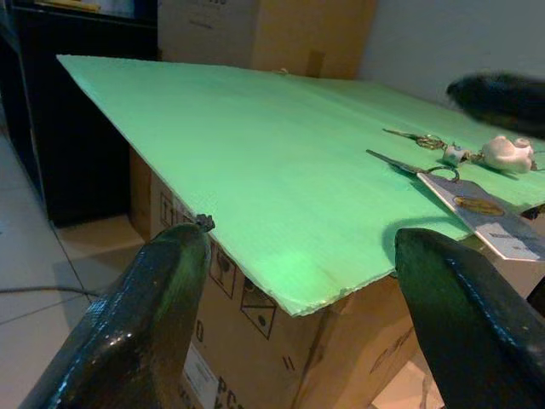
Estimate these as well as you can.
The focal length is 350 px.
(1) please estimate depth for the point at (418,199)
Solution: 231mm
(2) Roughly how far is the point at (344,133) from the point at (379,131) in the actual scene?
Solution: 56mm
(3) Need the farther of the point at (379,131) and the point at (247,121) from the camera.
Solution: the point at (379,131)
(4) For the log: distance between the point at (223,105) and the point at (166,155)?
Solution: 153mm
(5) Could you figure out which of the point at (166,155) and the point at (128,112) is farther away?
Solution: the point at (128,112)
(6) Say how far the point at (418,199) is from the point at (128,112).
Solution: 241mm
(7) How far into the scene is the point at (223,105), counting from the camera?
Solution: 365mm
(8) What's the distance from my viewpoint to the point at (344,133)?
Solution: 349mm
